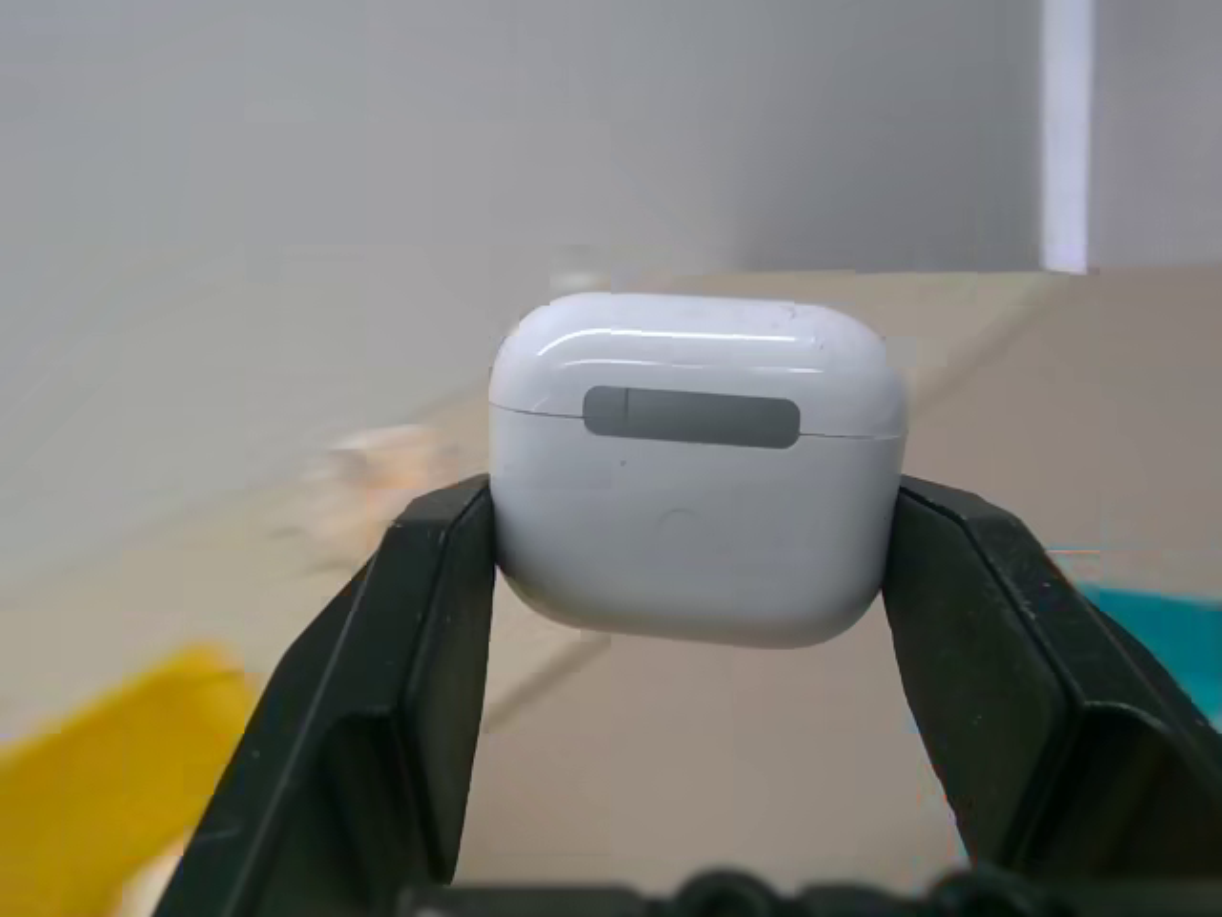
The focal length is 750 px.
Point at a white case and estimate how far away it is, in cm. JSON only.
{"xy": [697, 449], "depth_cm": 8.5}
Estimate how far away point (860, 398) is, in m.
0.082
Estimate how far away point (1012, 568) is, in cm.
7.0
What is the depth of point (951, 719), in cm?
7.5
